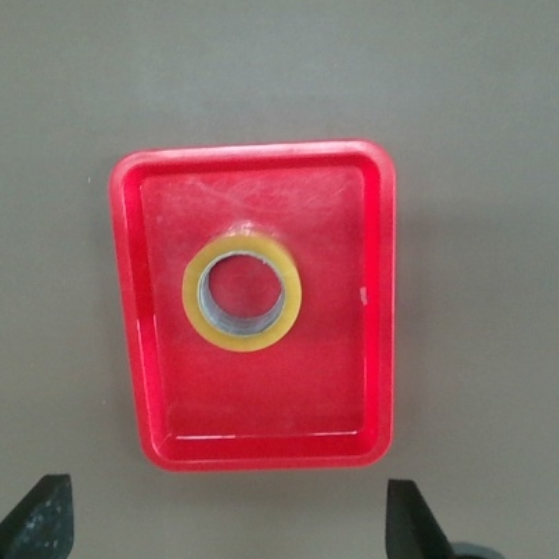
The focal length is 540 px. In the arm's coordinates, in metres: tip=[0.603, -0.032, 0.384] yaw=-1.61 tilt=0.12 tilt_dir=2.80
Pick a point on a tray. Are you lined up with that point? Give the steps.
Tray: at (238, 399)
Where the gripper would land: (268, 266)
Error right in the picture ≈ -0.034 m
Error up in the picture ≈ -0.147 m
Picture right, in the arm's axes = (cos(yaw), sin(yaw)) = (cos(-1.61), sin(-1.61)) = (-0.039, -0.999)
Picture up, in the arm's axes = (-sin(yaw), cos(yaw)) = (0.999, -0.039)
Move = error right · picture right + error up · picture up = -0.034 · (-0.039, -0.999) + (-0.147) · (0.999, -0.039) = (-0.146, 0.040) m
New position = tip + move = (0.603, -0.032) + (-0.146, 0.040) = (0.457, 0.008) m
Length of the move = √((-0.146)² + 0.040²) = 0.151 m
Lined up (within 0.02 m)? 0.151 ≥ 0.02, so no
